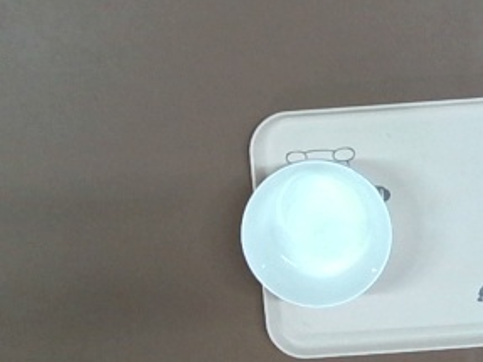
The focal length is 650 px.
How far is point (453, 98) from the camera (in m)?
0.56
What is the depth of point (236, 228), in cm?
57.3
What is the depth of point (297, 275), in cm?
54.9
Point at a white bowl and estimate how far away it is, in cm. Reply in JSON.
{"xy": [317, 219], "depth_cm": 55.2}
